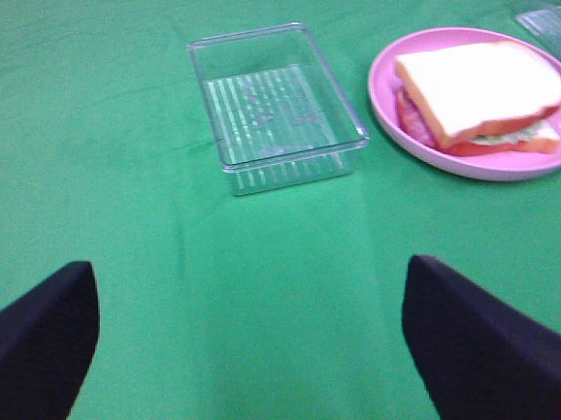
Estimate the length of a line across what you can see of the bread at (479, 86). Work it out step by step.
Actual size ≈ 14.3 cm
Opposite edges: (415, 106), (552, 65)
Size in pixels = √((552 - 415)² + (106 - 65)²) = 143 px
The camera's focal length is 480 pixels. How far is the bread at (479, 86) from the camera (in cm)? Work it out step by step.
Depth = focal length × actual size / size in pixels = 480 × 14.3 / 143 = 48.0 cm
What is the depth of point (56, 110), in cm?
53.2
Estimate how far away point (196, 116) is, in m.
0.517
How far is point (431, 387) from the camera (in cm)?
10.7
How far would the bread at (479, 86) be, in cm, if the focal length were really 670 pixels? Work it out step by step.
Depth = focal length × actual size / size in pixels = 670 × 14.3 / 143 = 67.0 cm
